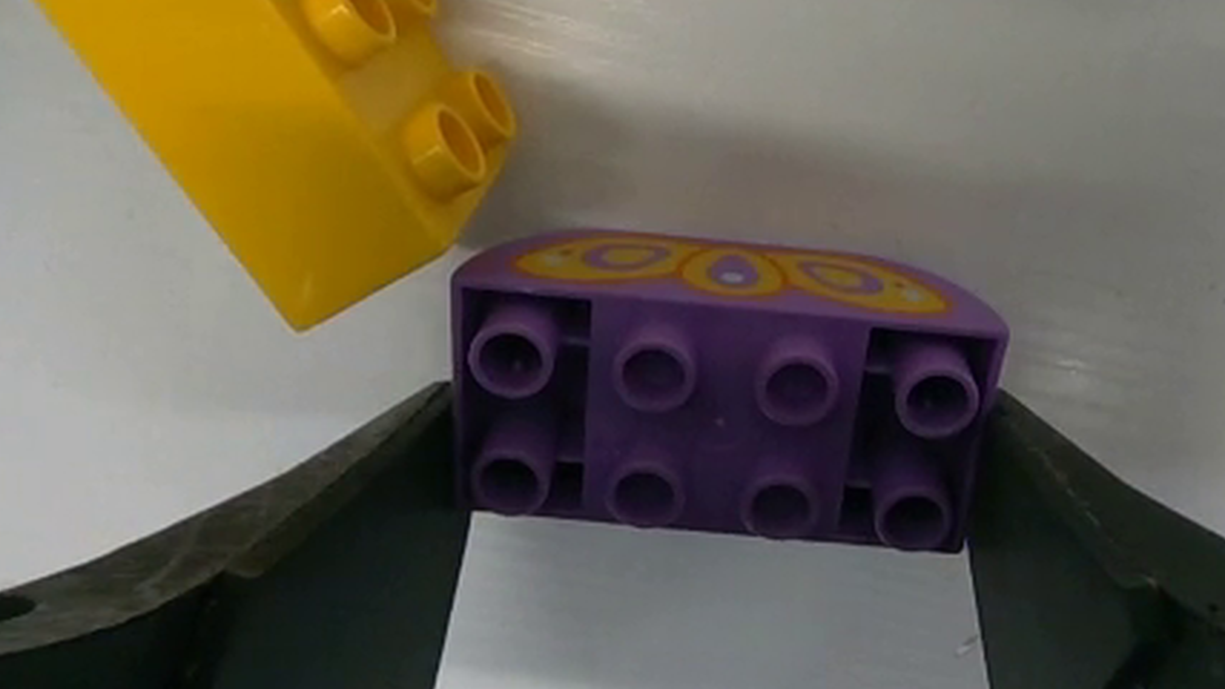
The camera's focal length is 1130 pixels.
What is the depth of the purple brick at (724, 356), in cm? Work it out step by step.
Actual size ≈ 3.5 cm
Endpoints: (709, 533), (735, 242)
Apparent size = sqrt((735 - 709)^2 + (533 - 242)^2) = 292 px
Depth = focal length * actual size / apparent size = 1130 * 3.5 / 292 = 13.5 cm
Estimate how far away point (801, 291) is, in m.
0.130
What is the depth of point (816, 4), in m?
0.131
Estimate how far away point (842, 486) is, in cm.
13.2
